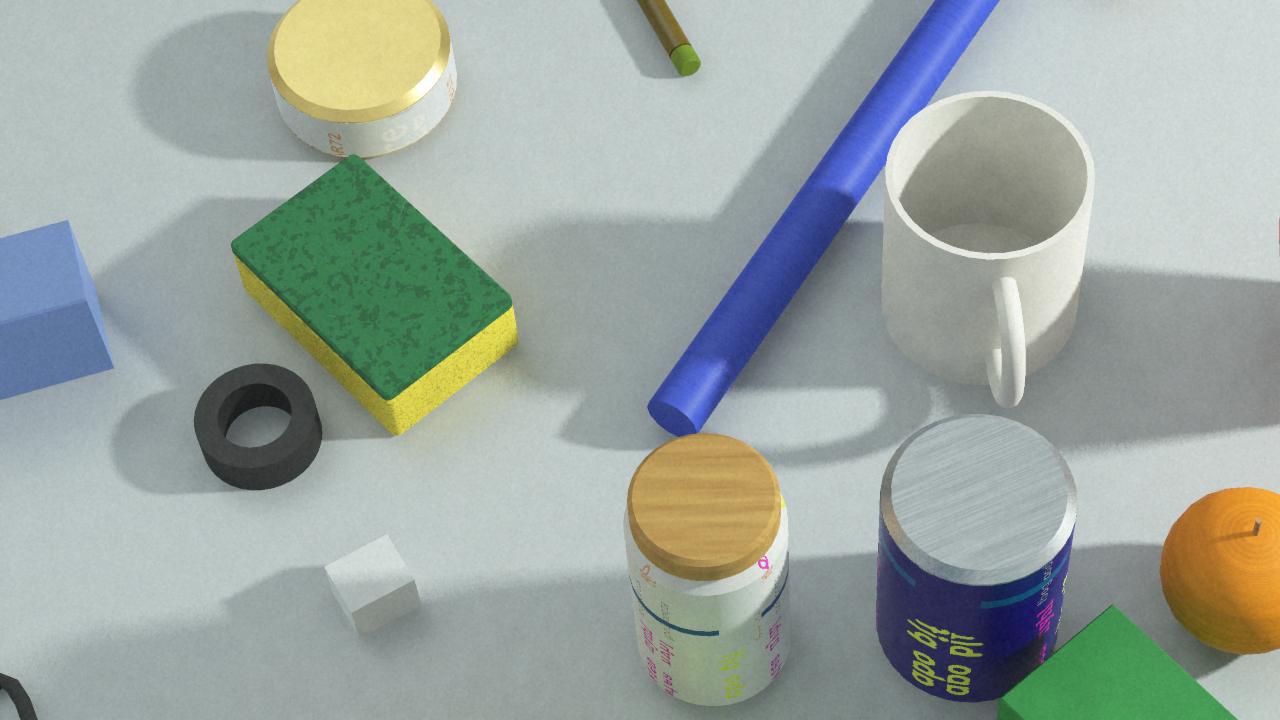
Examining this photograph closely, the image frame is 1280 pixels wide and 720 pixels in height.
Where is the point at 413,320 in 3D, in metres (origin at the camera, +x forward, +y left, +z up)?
(1.178, 0.097, 0.017)

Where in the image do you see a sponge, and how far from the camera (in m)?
(376, 293), 1.186 m

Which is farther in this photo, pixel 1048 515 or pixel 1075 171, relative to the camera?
pixel 1075 171

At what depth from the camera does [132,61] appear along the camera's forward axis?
51.56 inches

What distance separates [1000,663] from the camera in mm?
1074

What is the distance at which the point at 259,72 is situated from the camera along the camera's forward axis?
1.30 m

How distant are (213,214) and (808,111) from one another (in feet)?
0.91

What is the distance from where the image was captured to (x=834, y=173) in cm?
122.0

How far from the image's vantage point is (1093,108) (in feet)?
4.14

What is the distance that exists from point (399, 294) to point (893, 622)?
0.26m

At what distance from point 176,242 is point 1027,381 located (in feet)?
1.28

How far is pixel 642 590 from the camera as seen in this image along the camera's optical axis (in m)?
1.05

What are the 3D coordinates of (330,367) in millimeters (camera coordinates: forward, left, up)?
(1199, 135, -3)

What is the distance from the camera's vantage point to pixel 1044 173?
46.34 inches

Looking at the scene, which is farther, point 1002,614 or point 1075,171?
point 1075,171

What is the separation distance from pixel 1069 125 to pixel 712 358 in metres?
0.18

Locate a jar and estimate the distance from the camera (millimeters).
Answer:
[709, 568], 1012 millimeters

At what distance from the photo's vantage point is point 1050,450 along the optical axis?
104.1cm

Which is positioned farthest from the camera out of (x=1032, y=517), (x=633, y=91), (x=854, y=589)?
(x=633, y=91)
